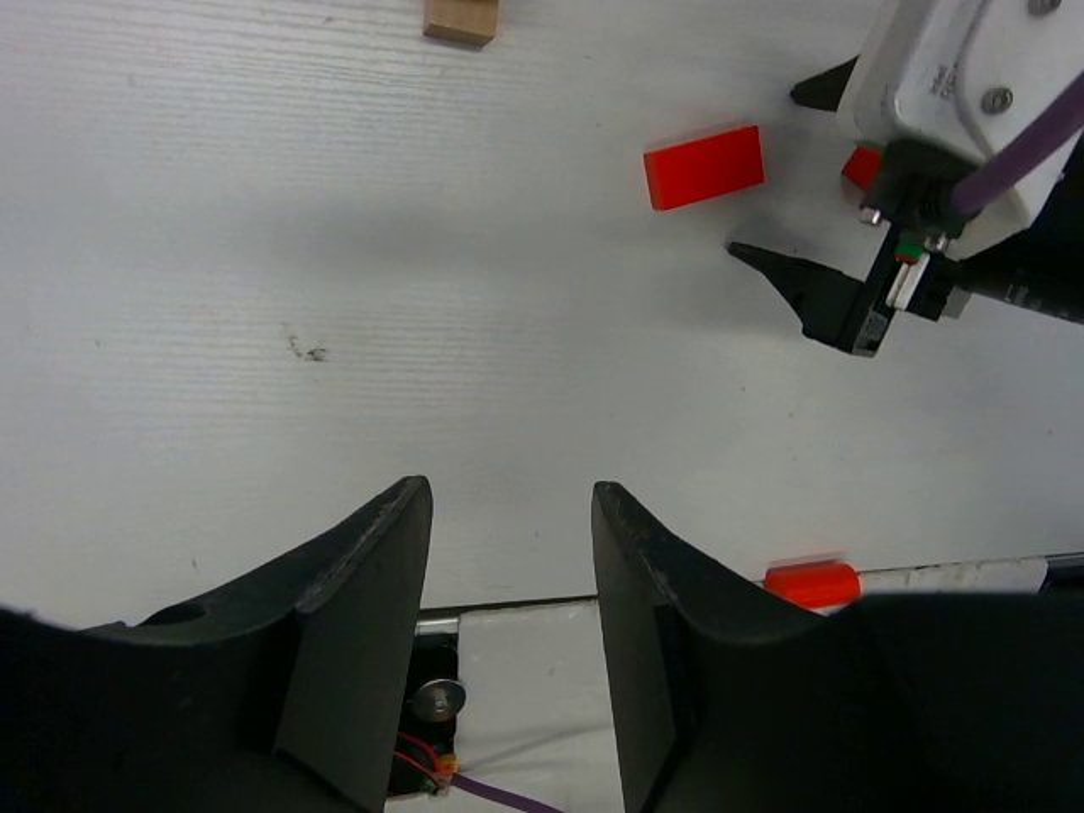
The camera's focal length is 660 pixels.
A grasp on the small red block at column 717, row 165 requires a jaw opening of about 24 millimeters.
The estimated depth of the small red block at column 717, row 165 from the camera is 296 millimeters.
